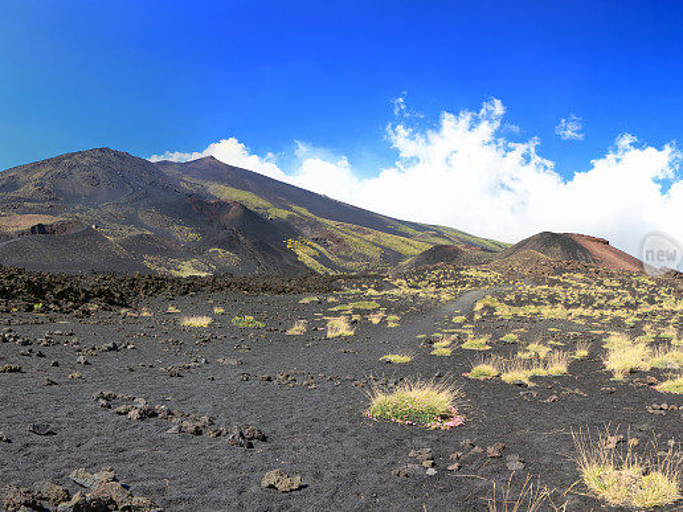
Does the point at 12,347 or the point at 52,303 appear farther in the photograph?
the point at 52,303

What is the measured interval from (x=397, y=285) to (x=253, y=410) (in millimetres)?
37453

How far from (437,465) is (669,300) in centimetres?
3250

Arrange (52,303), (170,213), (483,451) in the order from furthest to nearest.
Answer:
(170,213) → (52,303) → (483,451)

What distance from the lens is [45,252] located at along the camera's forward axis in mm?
43479

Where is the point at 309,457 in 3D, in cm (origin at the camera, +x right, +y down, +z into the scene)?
(-38, 264, 614)

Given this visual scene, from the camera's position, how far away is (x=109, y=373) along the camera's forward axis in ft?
37.4

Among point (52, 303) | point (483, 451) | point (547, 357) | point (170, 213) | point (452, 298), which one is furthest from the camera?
point (170, 213)

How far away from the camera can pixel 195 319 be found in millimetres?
21971

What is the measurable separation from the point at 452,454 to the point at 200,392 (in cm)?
577

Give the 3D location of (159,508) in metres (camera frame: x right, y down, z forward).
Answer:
(-1.63, 2.33, 4.51)

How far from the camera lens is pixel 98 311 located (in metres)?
23.3

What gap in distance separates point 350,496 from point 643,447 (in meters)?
4.11

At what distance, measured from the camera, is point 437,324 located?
22.8 metres

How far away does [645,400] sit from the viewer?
8195mm

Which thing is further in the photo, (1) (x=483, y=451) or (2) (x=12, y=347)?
(2) (x=12, y=347)

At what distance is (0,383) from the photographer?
9.38 meters

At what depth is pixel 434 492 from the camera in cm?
496

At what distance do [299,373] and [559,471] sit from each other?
795cm

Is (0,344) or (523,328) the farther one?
(523,328)

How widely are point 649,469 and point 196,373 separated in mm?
10008

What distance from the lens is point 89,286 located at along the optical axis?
2821 cm

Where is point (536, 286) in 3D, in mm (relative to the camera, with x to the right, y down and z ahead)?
(17242, 2707, 38232)
